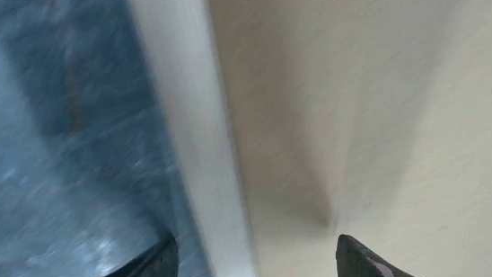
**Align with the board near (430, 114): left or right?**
right

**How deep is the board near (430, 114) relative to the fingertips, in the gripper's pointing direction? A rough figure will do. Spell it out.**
three centimetres

